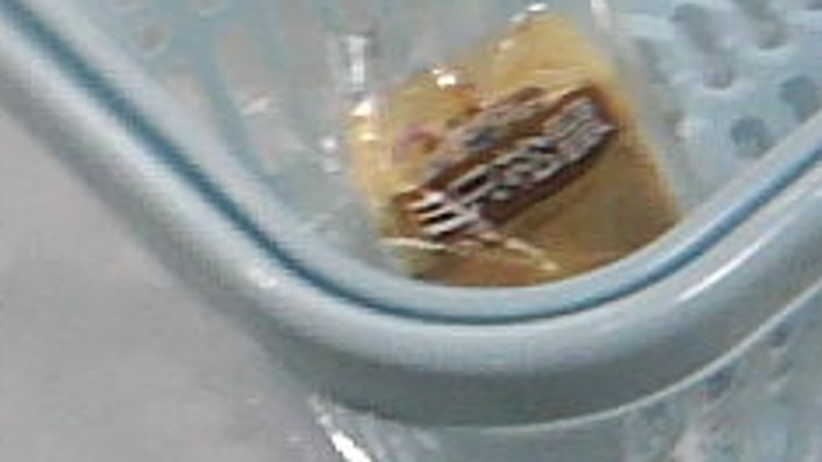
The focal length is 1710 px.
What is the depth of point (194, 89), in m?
0.45
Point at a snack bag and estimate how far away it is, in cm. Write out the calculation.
Pixel: (505, 166)
Edges: (379, 232), (632, 105)
Span in pixels = sqrt((632 - 379)^2 + (232 - 105)^2) = 283 px
Physical span: about 6.9 cm
Depth = focal length * physical span / span in pixels = 1710 * 6.9 / 283 = 41.7 cm
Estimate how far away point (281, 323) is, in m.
0.26
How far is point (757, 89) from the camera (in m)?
0.52
